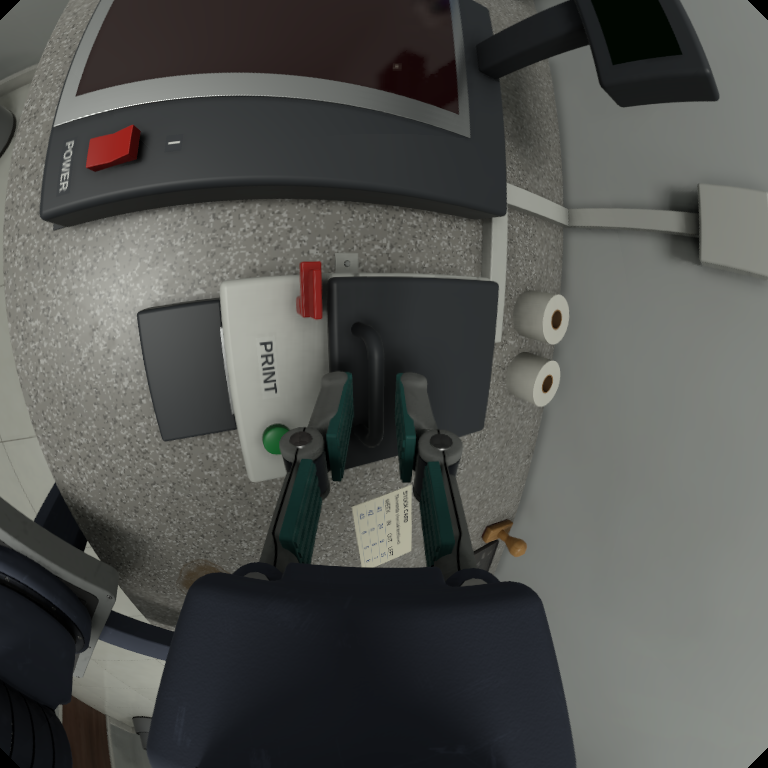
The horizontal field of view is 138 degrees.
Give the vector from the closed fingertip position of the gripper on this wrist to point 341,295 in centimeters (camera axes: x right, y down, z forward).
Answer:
(-1.7, -5.8, 2.1)

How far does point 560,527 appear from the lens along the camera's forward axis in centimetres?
43.6

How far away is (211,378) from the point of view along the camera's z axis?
198mm

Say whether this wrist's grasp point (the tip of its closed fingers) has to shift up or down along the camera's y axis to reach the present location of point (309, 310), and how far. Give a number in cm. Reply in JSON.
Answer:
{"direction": "up", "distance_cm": 4.7}

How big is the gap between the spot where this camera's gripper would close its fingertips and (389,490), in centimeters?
23.9

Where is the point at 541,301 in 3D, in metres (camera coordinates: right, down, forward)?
(0.178, -0.093, 0.322)

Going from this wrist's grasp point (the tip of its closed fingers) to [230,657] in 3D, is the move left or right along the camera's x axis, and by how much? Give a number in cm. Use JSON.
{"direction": "left", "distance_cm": 2.0}

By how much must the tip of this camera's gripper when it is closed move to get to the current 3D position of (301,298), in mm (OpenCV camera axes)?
(-35, -53, 8)

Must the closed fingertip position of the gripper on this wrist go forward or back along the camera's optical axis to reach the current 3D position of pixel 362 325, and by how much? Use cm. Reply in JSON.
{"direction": "forward", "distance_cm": 2.1}

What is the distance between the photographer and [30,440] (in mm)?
691

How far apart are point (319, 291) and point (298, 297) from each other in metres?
0.02

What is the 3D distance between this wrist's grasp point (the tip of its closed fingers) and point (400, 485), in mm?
243

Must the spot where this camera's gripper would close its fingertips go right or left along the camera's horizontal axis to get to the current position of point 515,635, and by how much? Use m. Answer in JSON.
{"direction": "right", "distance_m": 0.027}

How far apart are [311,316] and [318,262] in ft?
0.09

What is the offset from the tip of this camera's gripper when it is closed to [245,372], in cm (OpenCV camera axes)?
(-6.8, -1.9, 2.1)

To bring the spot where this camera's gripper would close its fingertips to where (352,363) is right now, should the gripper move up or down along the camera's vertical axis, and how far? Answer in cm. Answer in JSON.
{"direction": "up", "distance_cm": 2.4}

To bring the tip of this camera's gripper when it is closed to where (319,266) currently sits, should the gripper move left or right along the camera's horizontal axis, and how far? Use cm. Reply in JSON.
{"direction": "left", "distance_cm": 2.6}

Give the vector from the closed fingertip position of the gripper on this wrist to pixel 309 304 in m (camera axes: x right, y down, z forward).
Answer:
(-0.030, -0.050, 0.008)

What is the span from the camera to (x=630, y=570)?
12.21 inches

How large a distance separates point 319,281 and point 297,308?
0.03m
